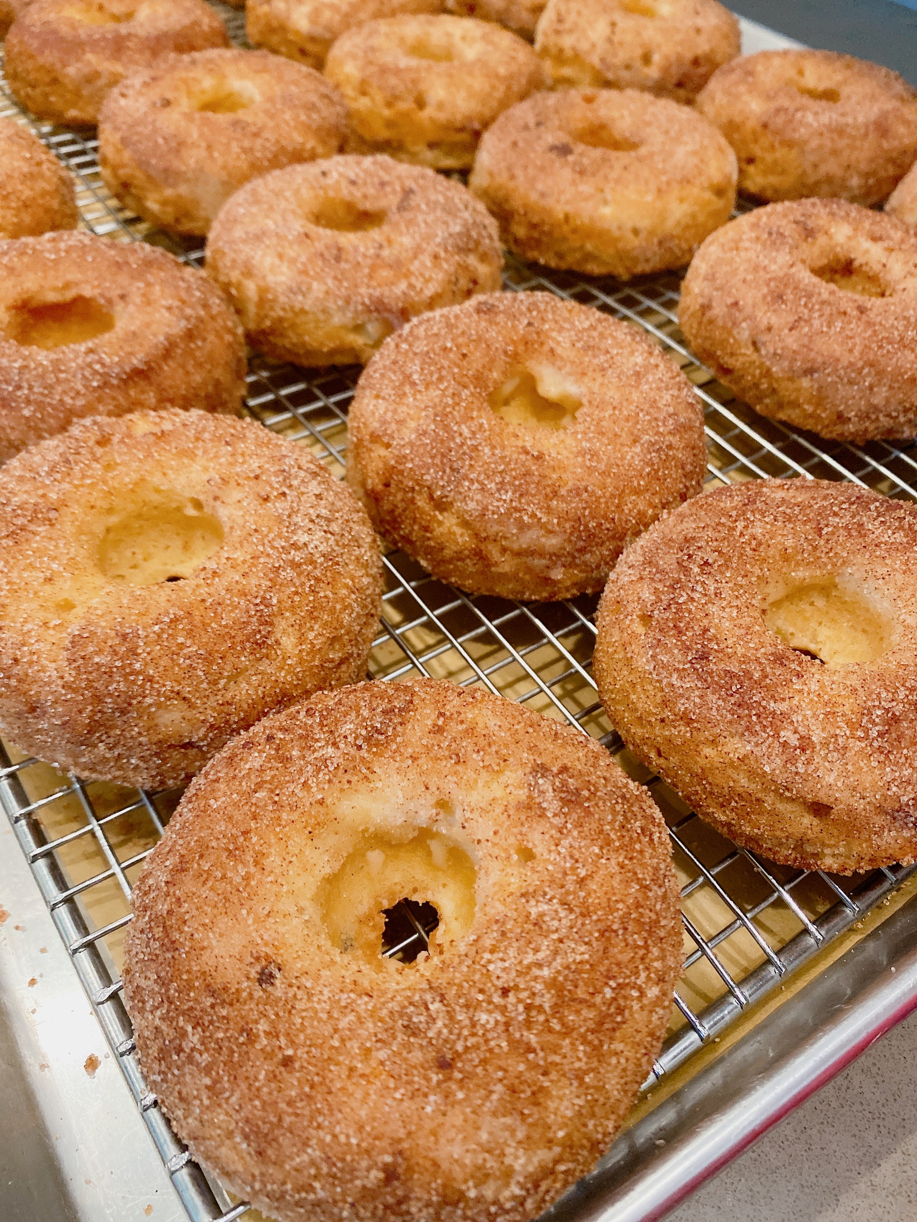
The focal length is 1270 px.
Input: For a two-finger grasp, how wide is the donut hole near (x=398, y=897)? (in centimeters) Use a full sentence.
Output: The donut hole near (x=398, y=897) is approximately 2 cm in width.
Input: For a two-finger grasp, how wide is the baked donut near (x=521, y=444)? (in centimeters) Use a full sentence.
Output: The baked donut near (x=521, y=444) is approximately 7 cm in width.
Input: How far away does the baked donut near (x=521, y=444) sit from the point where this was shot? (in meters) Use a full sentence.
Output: From where the picture was taken, the baked donut near (x=521, y=444) is about 0.26 m away.
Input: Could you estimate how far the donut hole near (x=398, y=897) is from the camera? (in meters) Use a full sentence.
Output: From the viewpoint of this photo, the donut hole near (x=398, y=897) is 0.21 m away.
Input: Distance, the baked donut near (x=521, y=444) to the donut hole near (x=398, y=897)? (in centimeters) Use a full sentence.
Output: As the crow flies, the baked donut near (x=521, y=444) to the donut hole near (x=398, y=897) is 10 cm.
